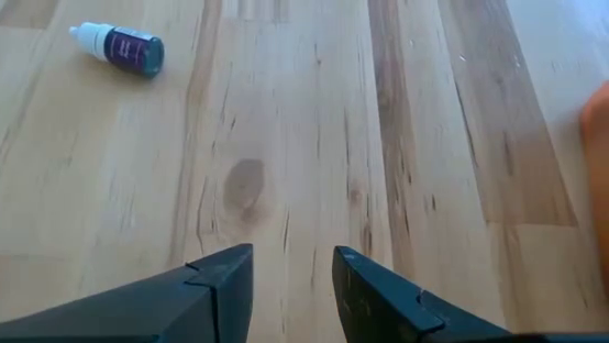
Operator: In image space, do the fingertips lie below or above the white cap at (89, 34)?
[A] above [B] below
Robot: [B] below
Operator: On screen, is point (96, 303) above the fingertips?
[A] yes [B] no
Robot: [B] no
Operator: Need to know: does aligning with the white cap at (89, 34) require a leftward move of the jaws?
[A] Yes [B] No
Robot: [A] Yes
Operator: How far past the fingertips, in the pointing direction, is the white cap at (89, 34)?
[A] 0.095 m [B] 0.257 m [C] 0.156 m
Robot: [A] 0.095 m
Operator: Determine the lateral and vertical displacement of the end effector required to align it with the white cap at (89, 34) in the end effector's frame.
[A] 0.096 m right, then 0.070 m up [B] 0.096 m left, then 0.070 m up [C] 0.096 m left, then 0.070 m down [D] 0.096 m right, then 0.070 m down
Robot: [B] 0.096 m left, then 0.070 m up
